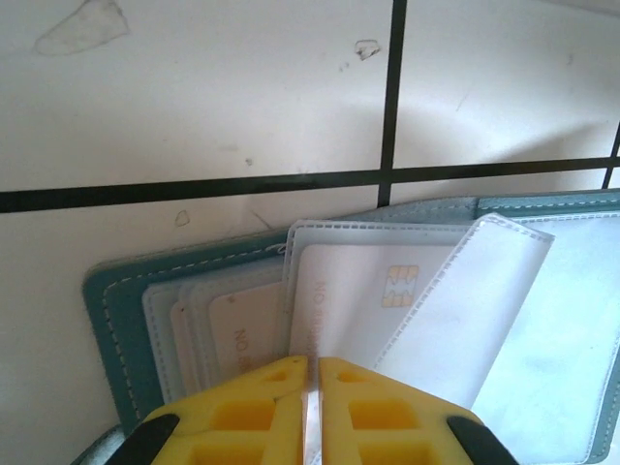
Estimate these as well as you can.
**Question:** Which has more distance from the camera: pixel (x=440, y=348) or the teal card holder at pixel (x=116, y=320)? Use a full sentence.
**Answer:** Between pixel (x=440, y=348) and the teal card holder at pixel (x=116, y=320), the one that lies farther from the camera is pixel (x=440, y=348).

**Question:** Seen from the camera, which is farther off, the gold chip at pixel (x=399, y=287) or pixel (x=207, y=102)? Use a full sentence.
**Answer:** As for the gold chip at pixel (x=399, y=287) and pixel (x=207, y=102), the farther away is the gold chip at pixel (x=399, y=287).

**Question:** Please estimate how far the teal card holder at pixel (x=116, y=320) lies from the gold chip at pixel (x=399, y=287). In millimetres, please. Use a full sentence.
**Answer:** The real-world distance between the teal card holder at pixel (x=116, y=320) and the gold chip at pixel (x=399, y=287) is approximately 68 mm.

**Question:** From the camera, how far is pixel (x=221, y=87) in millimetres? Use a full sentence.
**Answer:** From the lens, pixel (x=221, y=87) is about 77 mm away.

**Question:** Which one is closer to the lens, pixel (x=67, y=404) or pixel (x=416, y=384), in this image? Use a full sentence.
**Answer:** Between pixel (x=67, y=404) and pixel (x=416, y=384), the lens is nearest to pixel (x=67, y=404).

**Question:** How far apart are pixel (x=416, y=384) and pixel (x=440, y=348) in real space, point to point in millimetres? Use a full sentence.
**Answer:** In the real scene, pixel (x=416, y=384) and pixel (x=440, y=348) are separated by 12 mm, point to point.

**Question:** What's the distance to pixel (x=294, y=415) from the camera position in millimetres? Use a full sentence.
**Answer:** Pixel (x=294, y=415) is at a depth of 63 mm.

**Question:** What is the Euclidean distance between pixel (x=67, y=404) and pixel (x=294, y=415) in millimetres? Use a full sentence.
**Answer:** From pixel (x=67, y=404) to pixel (x=294, y=415) it is 56 mm.

